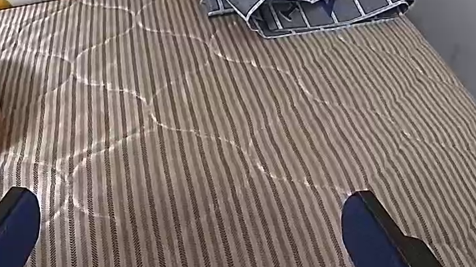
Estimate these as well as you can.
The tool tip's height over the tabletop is 17 cm.
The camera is 28 cm above the tabletop.
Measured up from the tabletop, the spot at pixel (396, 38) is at 0 cm.
